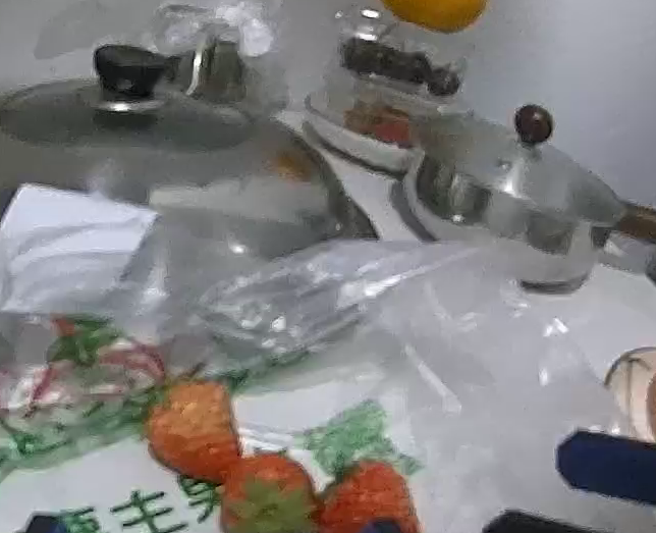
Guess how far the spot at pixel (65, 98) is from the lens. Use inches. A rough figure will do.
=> 13 in
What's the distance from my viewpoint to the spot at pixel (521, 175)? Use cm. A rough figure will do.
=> 40 cm
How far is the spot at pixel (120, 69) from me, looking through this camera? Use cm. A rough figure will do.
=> 31 cm
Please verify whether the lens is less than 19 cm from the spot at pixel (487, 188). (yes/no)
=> no
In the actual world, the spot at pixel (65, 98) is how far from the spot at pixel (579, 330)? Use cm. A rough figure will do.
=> 34 cm
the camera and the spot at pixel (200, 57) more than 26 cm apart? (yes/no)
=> yes
